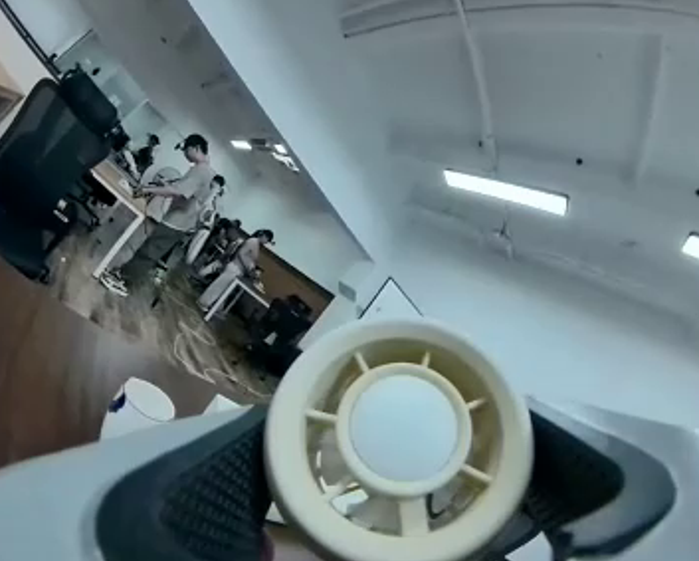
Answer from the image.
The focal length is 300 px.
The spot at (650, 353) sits 2.1 m from the camera.
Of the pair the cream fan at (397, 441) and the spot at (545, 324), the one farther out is the spot at (545, 324).
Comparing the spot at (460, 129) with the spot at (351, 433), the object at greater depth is the spot at (460, 129).
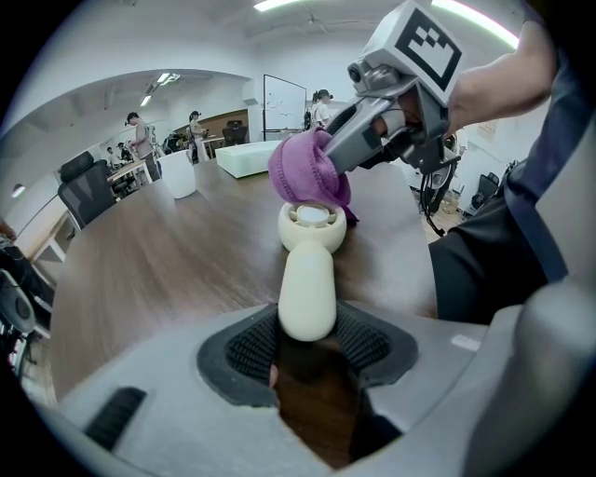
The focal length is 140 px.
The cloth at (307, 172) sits 0.1 m from the camera.
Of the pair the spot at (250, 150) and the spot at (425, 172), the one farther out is the spot at (250, 150).
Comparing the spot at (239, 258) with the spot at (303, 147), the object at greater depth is the spot at (239, 258).
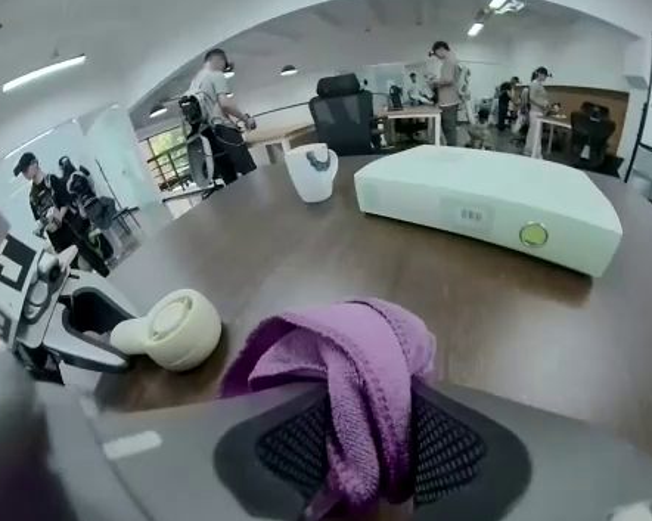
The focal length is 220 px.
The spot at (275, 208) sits 0.4 m from the camera.
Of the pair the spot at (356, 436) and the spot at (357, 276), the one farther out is the spot at (357, 276).
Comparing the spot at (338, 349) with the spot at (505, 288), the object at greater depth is the spot at (505, 288).
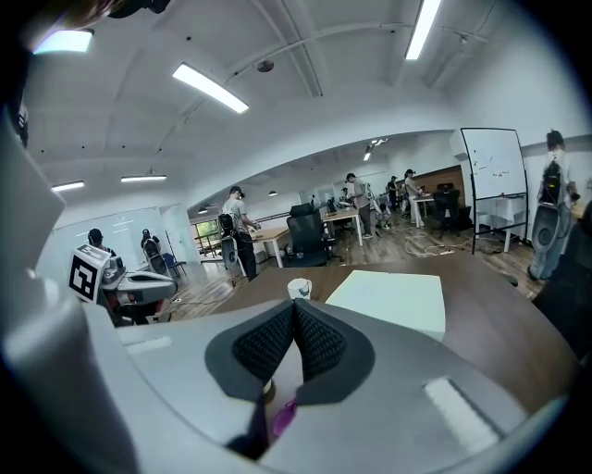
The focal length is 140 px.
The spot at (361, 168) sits 4.6 m from the camera.
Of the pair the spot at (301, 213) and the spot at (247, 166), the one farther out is the spot at (247, 166).
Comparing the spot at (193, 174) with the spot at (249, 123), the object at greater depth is the spot at (193, 174).
